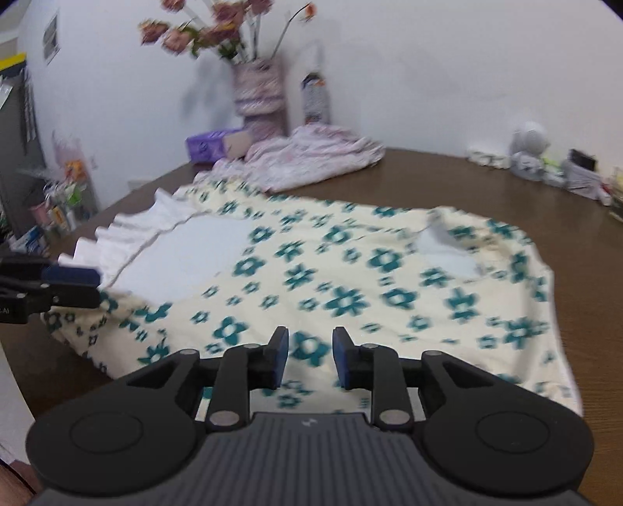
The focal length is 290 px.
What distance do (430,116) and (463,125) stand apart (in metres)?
0.085

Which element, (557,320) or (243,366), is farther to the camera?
(557,320)

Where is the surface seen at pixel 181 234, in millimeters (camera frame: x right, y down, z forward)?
(-168, -38, 351)

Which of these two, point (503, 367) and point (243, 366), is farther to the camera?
point (503, 367)

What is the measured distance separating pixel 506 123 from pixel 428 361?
0.700 meters

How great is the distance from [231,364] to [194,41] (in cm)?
75.8

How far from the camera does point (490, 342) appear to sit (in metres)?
0.183

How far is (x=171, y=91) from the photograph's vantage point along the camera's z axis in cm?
83.5

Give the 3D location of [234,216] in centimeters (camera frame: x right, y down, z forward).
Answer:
(-10.1, -6.2, 37.3)

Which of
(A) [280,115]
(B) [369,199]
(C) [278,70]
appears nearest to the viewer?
(B) [369,199]

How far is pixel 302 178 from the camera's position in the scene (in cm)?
45.5

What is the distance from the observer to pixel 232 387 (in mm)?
69

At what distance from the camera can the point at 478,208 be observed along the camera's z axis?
378mm

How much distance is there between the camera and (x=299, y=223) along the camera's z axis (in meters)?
0.342

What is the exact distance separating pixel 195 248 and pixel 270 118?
50.7 cm

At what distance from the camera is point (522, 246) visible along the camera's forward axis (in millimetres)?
225

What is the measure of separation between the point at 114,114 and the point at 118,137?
0.120 m

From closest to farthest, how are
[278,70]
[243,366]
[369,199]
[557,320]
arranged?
1. [243,366]
2. [557,320]
3. [369,199]
4. [278,70]

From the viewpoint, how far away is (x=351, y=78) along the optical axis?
614 millimetres

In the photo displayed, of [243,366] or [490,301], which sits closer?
[243,366]

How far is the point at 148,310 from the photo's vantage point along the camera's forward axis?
0.757 ft

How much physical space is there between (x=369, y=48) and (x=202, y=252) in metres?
0.616

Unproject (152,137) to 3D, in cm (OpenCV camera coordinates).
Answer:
(-65.3, -51.8, 99.3)
